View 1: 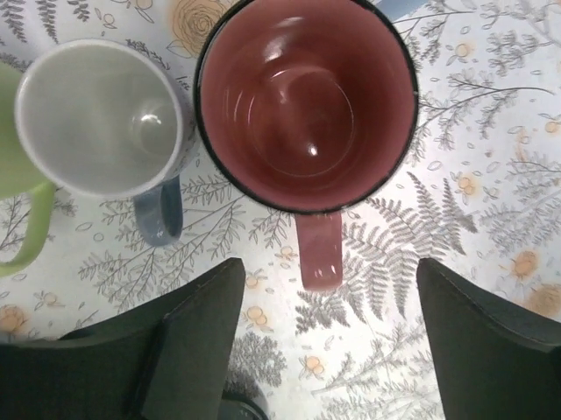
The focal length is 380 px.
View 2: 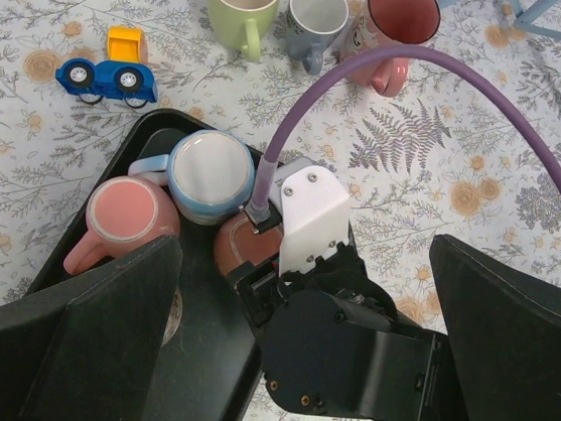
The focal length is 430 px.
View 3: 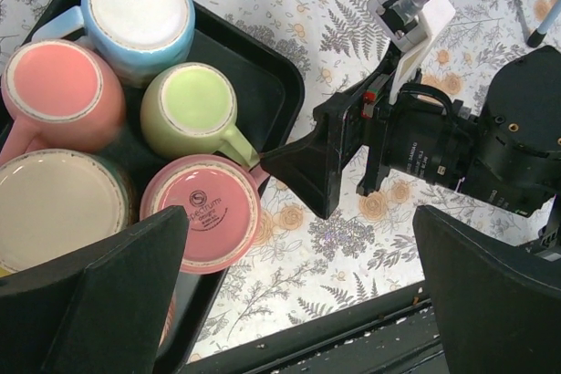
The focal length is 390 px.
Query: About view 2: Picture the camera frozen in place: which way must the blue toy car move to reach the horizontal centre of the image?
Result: right
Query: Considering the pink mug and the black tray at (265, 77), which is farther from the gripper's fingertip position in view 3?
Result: the black tray
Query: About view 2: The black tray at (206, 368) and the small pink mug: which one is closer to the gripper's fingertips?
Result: the black tray
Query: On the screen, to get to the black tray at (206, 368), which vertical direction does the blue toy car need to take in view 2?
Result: down
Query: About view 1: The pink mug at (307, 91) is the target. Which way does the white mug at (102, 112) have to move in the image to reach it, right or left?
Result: right
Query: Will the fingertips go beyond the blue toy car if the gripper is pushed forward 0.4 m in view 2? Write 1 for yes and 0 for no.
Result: 1
